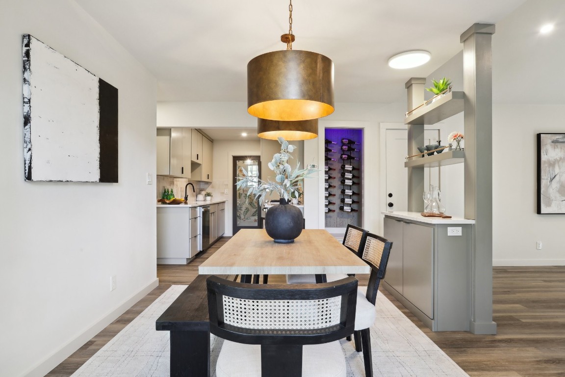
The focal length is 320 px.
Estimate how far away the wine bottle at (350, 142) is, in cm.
611.3
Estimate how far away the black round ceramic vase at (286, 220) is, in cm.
201.8
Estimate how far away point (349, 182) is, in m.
6.082
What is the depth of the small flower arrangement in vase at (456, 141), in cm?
268.0
